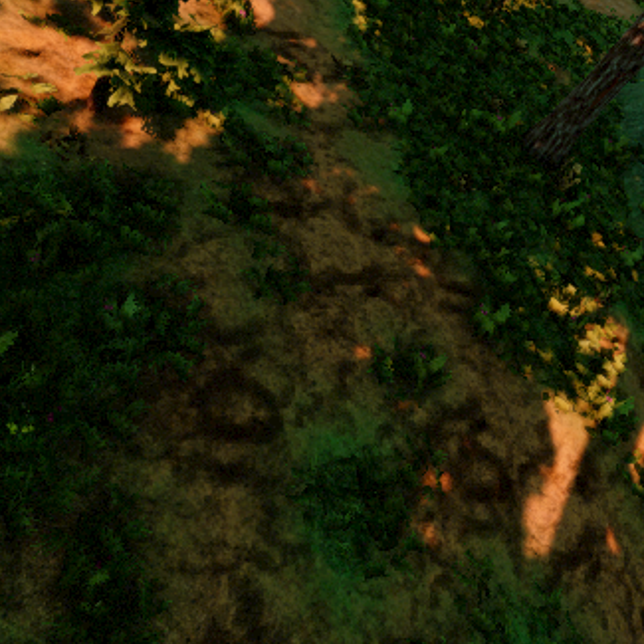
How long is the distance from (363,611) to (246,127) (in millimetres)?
5939

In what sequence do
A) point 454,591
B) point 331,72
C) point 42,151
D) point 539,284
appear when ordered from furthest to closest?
1. point 331,72
2. point 539,284
3. point 42,151
4. point 454,591

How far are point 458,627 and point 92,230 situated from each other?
5151mm

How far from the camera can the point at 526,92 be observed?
12623mm

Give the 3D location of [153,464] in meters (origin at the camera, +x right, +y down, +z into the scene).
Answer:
(-1.34, 1.15, 5.50)

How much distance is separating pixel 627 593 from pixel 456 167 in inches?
263

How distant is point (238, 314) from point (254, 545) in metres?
2.32

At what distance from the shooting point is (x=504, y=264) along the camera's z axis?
900 centimetres

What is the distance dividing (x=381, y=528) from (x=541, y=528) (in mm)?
2363

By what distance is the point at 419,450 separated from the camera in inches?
276

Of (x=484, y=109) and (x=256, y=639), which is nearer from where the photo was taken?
(x=256, y=639)

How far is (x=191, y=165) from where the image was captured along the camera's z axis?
7.58 m

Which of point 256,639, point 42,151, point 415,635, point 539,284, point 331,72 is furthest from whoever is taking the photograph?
point 331,72

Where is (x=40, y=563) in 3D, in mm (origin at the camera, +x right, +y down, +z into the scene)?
(-1864, 1623, 4687)

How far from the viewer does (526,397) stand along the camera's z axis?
27.5ft

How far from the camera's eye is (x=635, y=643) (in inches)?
274

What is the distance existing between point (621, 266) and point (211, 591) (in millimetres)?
9019

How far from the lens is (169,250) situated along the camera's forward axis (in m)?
6.75

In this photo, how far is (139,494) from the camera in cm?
531

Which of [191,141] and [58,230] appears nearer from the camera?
[58,230]

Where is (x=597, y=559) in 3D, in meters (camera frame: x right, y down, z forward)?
(3.33, 2.84, 7.40)

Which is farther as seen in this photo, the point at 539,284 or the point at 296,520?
the point at 539,284

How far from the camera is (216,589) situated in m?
5.28
